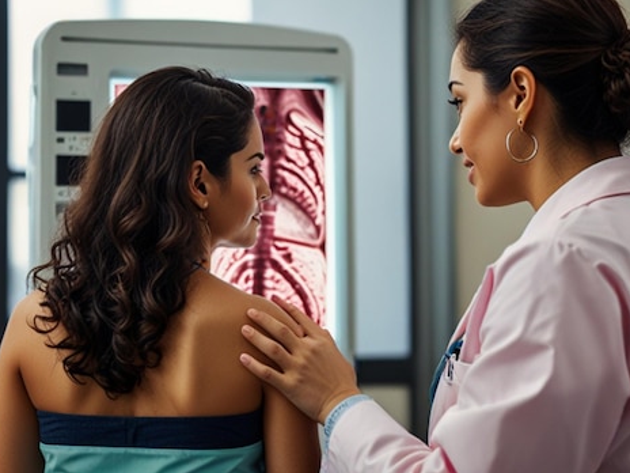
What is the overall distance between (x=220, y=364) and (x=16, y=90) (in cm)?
206

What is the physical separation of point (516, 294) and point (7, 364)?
725 millimetres

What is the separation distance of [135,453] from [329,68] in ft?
3.93

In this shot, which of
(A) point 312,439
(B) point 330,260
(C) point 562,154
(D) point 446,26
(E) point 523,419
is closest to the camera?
(E) point 523,419

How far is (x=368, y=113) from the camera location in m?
3.22

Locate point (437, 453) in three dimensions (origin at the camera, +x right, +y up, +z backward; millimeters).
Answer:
(123, -217, -957)

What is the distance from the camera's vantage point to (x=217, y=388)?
1.20m

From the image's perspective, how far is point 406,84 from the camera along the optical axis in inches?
127

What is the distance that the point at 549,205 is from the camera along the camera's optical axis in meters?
1.05

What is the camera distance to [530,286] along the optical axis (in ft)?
2.97

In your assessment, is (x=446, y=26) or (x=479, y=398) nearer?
(x=479, y=398)

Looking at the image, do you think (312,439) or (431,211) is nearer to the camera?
(312,439)

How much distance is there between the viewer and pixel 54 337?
1.24 metres

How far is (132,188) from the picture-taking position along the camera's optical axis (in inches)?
49.5

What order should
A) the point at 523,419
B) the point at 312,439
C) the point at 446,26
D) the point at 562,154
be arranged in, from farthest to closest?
the point at 446,26 → the point at 312,439 → the point at 562,154 → the point at 523,419

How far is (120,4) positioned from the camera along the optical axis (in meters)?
3.19

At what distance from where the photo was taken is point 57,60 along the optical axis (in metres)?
2.05

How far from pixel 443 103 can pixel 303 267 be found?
3.61ft

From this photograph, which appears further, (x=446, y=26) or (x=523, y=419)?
(x=446, y=26)

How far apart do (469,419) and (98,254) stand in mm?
571

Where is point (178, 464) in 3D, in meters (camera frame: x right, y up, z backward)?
(-0.17, -0.28, -1.19)

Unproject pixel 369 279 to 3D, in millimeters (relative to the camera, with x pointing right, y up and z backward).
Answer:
(187, -145, -3250)

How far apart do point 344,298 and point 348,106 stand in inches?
17.4
